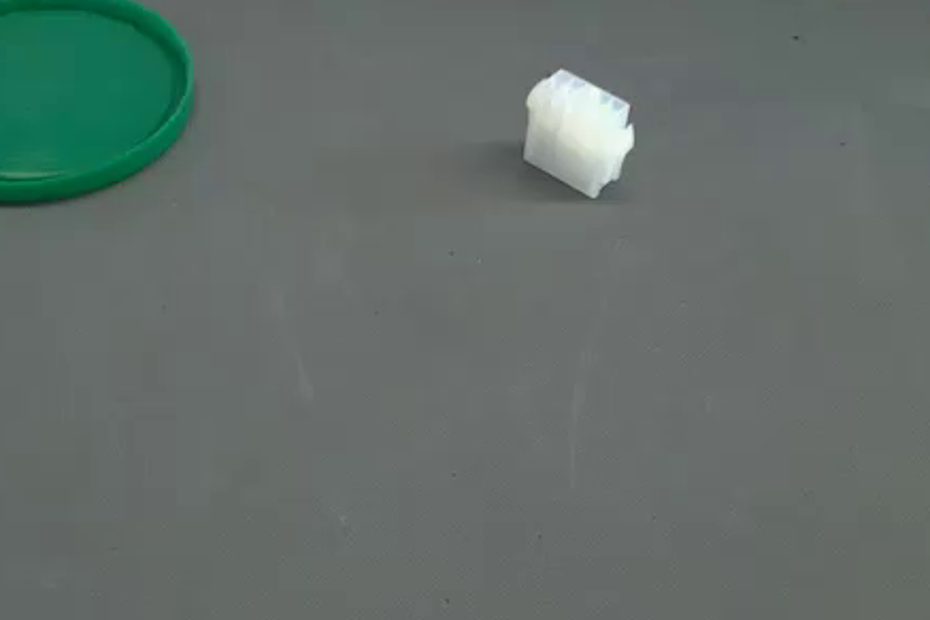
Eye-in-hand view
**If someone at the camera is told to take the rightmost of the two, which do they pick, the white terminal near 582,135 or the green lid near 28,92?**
The white terminal.

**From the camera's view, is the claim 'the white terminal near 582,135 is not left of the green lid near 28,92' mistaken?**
No.

